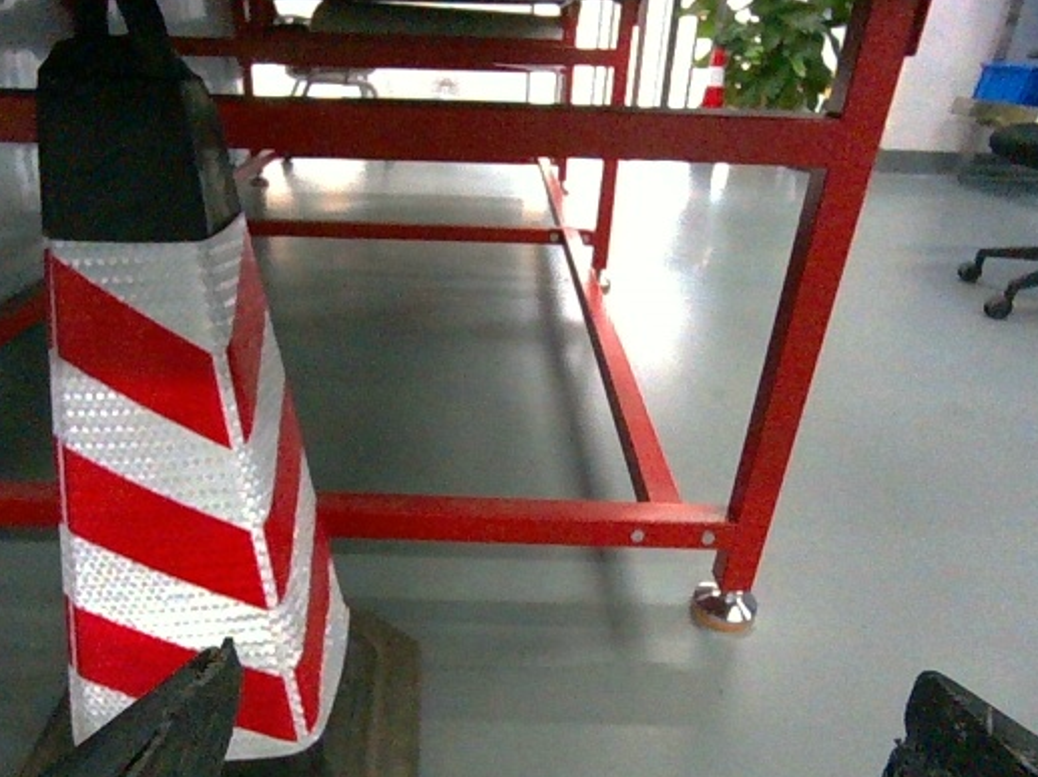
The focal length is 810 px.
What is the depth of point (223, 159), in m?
0.52
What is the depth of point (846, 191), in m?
0.71
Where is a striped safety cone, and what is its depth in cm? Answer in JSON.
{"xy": [193, 535], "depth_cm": 57.8}
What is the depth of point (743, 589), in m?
0.97
